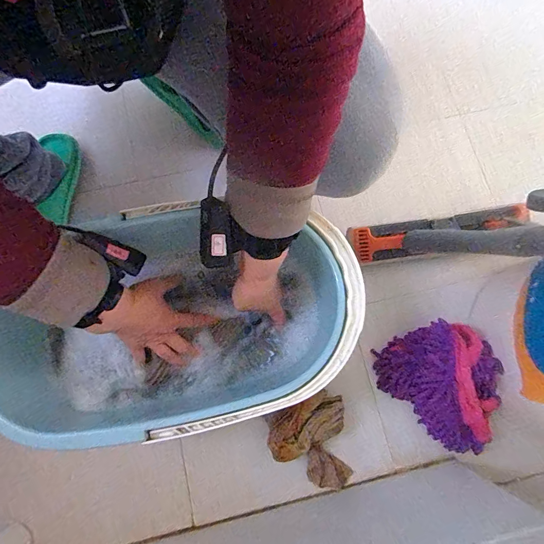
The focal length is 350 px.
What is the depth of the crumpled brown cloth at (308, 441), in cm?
50.7
